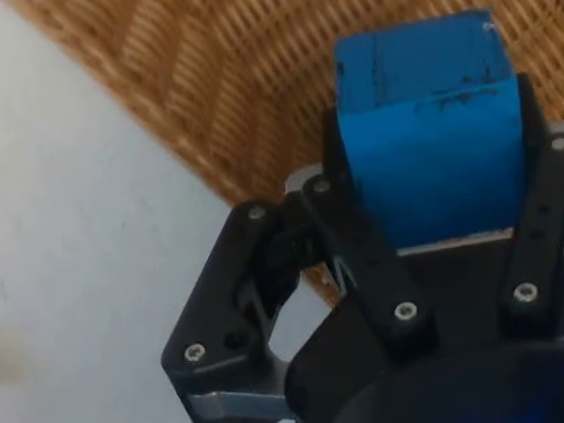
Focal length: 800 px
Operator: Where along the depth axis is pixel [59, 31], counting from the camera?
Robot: 295mm.
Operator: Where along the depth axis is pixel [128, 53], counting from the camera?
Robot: 310mm.
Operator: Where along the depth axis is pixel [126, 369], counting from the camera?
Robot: 493mm.
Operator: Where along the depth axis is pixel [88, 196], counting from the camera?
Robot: 417mm.
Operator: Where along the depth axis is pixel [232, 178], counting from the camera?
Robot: 334mm.
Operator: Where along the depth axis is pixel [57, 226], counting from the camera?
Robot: 429mm.
